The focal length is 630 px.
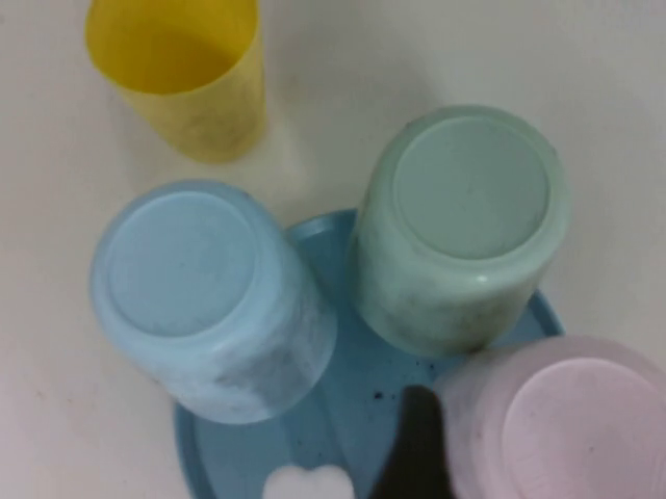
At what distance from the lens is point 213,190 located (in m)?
0.189

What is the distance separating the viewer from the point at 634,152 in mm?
347

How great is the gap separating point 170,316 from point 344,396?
5.95 inches

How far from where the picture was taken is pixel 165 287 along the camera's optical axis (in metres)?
0.180

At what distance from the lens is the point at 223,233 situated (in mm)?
183

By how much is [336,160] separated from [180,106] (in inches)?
4.09

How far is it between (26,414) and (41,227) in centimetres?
10.1

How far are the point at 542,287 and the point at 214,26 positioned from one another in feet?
0.709

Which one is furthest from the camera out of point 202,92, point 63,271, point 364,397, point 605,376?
point 63,271

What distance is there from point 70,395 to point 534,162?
0.253 m

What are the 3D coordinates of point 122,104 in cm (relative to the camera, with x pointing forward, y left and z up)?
(37.3, 12.2, 9.3)

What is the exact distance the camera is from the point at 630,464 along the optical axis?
0.522ft

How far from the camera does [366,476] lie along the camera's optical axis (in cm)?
30.0

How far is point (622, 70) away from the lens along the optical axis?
36.2 cm

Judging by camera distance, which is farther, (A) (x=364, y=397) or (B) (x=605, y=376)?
(A) (x=364, y=397)

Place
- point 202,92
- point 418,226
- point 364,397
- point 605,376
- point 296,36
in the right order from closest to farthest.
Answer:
point 605,376, point 418,226, point 202,92, point 364,397, point 296,36

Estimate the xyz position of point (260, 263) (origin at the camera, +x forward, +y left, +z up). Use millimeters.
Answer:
(181, 20, 0)

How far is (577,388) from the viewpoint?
0.166 metres

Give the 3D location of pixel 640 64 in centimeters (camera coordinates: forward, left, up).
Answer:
(36.3, -17.6, 11.3)

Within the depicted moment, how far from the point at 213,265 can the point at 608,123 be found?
26.6 cm

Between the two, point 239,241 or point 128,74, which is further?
point 128,74

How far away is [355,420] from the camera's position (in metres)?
0.307

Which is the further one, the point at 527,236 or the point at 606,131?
the point at 606,131
